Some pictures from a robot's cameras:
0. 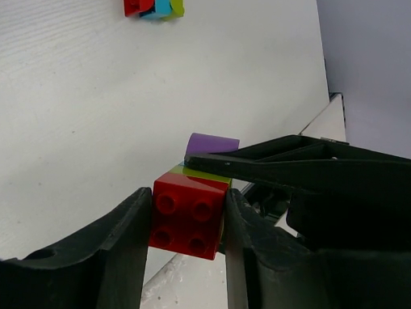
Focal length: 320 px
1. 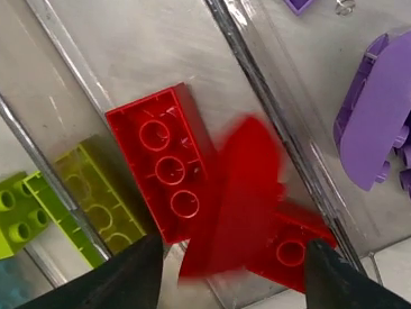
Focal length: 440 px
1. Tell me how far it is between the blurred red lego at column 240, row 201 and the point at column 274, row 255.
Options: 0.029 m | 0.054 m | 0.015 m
0.029 m
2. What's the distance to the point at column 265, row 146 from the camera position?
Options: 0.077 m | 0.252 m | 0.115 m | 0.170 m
0.170 m
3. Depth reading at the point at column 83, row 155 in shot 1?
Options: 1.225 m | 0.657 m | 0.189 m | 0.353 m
0.189 m
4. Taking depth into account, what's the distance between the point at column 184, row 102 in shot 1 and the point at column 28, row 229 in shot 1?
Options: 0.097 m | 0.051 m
0.097 m
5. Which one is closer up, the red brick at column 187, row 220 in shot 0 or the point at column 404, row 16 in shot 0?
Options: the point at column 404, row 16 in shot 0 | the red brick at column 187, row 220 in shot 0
the red brick at column 187, row 220 in shot 0
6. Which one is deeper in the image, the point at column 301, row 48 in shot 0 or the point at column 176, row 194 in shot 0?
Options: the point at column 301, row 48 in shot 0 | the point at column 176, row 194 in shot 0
the point at column 301, row 48 in shot 0
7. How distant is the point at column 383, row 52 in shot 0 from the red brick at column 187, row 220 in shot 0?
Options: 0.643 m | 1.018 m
0.643 m
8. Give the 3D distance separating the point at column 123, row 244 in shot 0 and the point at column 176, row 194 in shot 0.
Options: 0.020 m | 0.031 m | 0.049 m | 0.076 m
0.049 m
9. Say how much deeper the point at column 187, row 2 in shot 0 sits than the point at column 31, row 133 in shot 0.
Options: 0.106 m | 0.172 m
0.106 m
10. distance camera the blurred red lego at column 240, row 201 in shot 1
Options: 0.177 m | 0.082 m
0.177 m
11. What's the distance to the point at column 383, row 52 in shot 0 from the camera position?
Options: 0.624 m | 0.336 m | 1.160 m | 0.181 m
0.624 m
